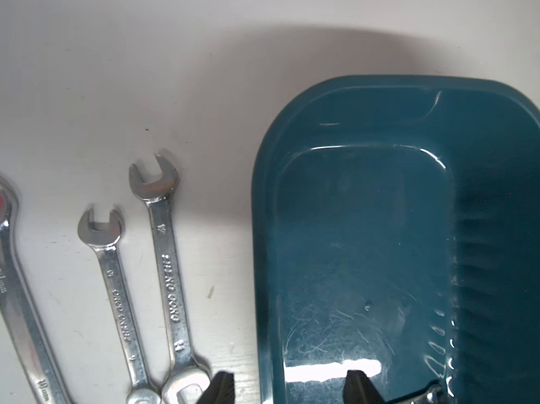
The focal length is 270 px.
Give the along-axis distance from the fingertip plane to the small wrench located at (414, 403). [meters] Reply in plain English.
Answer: Projected onto the approach axis, the distance from the fingertips to the small wrench located at (414, 403) comes to 0.065 meters.
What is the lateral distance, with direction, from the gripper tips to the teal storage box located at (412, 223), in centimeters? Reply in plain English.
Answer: Measured left/right from the fingertips, the teal storage box located at (412, 223) sits 8.6 centimeters to the right.
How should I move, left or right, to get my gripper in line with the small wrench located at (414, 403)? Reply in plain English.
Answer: Measured against the claw, the small wrench located at (414, 403) lies right.
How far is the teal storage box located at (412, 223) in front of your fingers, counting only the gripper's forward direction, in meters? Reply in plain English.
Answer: Moving straight along its axis, the tool tip reaches the level of the teal storage box located at (412, 223) after 0.114 meters.
